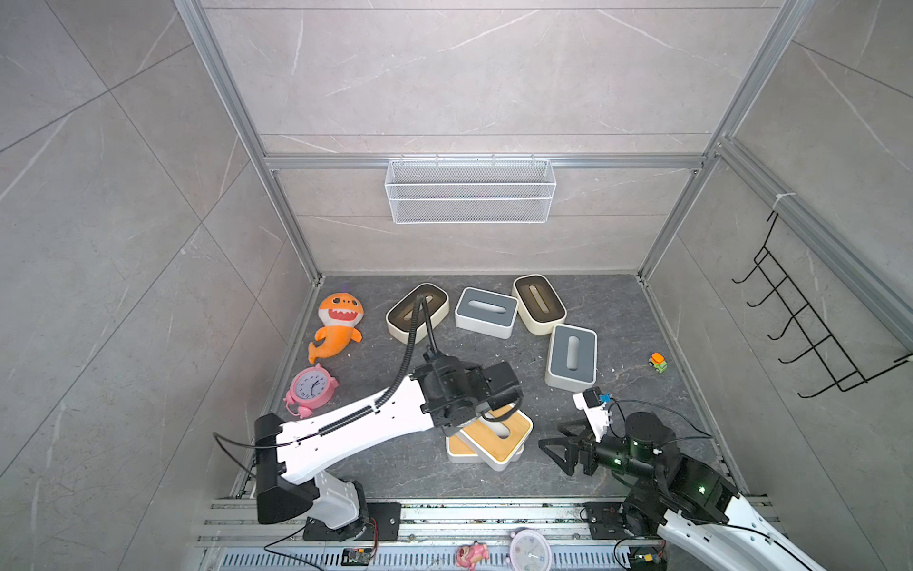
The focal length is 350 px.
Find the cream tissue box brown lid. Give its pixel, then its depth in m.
(541, 309), 1.056 m
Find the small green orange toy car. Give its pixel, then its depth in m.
(658, 361), 0.981 m
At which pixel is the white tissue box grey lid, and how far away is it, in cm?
(486, 312), 105.6 cm
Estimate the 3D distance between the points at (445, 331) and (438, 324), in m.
0.030
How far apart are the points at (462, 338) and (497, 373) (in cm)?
55.9
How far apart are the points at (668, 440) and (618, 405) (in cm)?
12.3
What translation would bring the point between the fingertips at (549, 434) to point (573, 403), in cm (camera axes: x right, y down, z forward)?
3.3, -7.9, -5.1
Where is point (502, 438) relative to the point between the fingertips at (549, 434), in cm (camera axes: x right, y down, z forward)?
-9.1, 2.6, 4.5
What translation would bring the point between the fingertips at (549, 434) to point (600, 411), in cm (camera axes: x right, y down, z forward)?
7.9, -6.8, -6.7
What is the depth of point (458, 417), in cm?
45.0
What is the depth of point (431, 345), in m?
0.608
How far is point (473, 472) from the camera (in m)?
0.816
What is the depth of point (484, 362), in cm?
100.6
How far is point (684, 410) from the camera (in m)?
0.924
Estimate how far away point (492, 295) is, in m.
1.094
